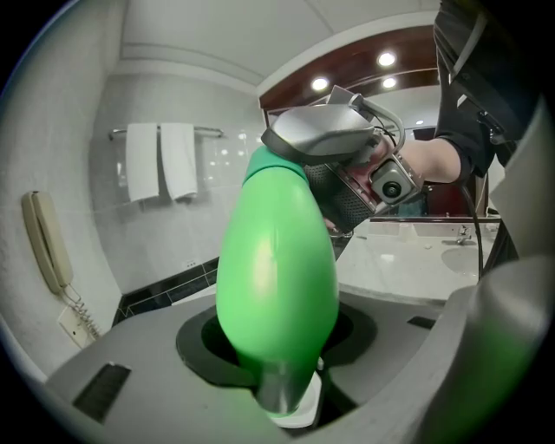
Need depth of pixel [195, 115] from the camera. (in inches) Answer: 23.0 in
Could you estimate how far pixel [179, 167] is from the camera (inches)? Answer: 19.4 in
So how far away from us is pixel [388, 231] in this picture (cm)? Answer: 75.6 cm
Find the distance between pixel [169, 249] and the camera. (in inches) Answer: 21.4 in
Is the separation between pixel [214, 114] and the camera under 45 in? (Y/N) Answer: Y
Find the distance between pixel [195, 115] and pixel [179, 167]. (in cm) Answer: 40.0 cm
